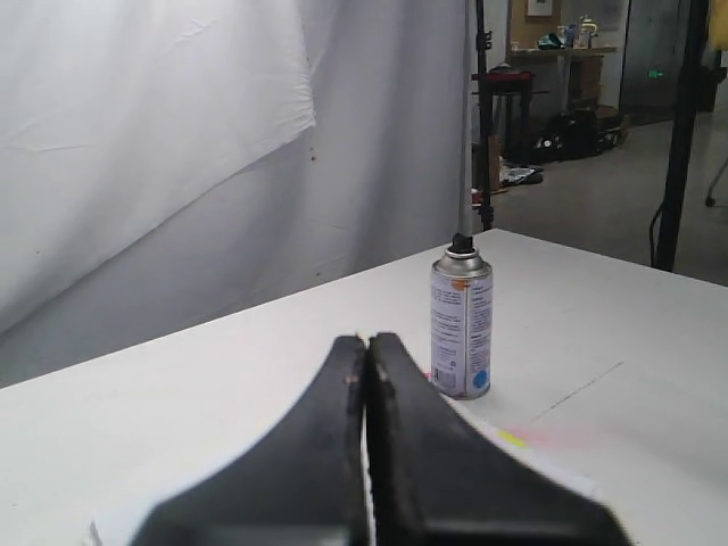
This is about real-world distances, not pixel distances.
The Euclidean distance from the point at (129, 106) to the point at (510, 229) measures 304 cm.
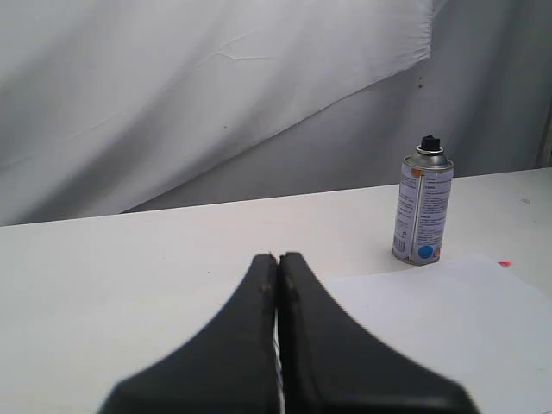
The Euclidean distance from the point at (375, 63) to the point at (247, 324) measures 104 cm.
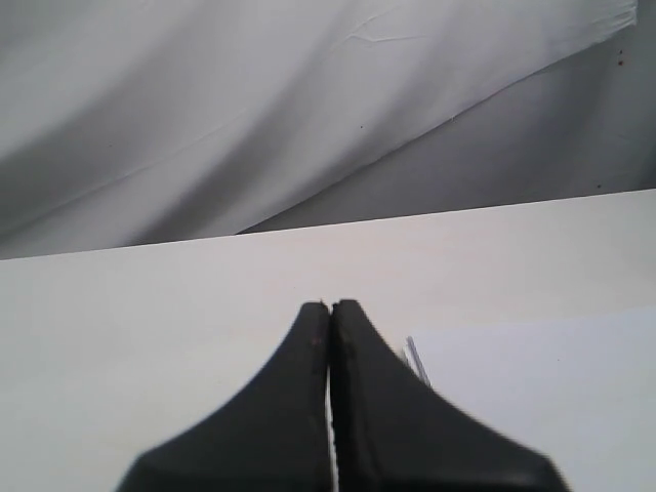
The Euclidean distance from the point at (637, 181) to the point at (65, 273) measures 111 cm.
